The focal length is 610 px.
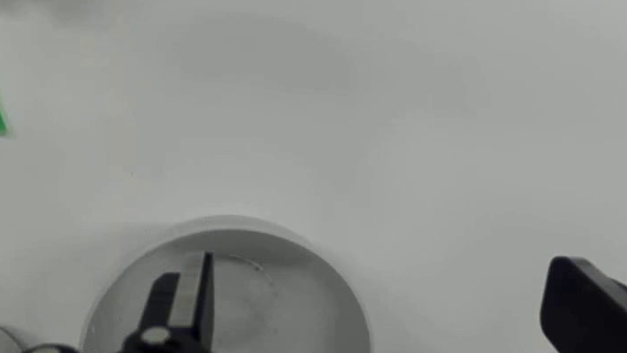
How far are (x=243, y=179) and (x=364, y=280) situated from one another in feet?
0.345

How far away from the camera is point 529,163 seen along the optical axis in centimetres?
39.9

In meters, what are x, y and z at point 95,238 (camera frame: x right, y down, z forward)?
(-0.132, 0.037, 0.354)

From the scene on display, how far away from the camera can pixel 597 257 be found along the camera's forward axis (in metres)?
0.425

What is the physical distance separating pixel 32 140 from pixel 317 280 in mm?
183

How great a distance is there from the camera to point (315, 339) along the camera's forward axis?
37.9 cm

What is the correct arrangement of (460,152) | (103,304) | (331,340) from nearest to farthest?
(103,304) → (331,340) → (460,152)

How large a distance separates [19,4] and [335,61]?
177mm

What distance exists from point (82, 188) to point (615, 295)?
289 mm

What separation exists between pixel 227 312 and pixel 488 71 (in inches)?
8.54

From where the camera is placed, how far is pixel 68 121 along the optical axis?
0.336 metres

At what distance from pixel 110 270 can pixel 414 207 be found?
19.4 cm

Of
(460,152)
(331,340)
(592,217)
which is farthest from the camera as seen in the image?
(592,217)

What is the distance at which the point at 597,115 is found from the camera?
0.400 m

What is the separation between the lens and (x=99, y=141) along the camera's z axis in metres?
0.342

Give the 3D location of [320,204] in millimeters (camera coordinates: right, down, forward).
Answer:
(4, 18, 377)

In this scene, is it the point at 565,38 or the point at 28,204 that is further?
the point at 565,38

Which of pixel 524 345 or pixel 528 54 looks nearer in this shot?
pixel 528 54

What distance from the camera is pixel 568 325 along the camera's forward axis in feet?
0.511

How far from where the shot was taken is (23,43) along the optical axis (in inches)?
12.69

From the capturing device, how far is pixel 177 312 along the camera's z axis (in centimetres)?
12.3

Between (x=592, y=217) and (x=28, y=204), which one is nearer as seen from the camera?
(x=28, y=204)

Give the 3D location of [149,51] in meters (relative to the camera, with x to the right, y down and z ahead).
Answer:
(-0.092, -0.070, 0.337)
